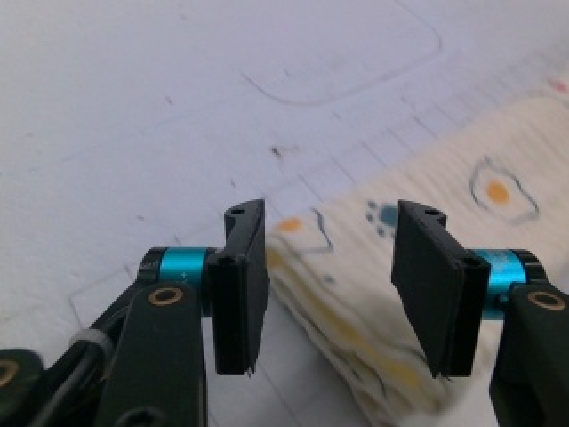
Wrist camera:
[request] is point (89, 38) more distant from the lens than point (136, 347)
[reply] Yes.
[request] What's the depth of point (121, 285) in this frame?
[reply] The camera is separated from point (121, 285) by 13 cm.
[request] Where along the depth axis is point (0, 123), counting from the camera?
[reply] Point (0, 123) has a depth from the camera of 16 cm.
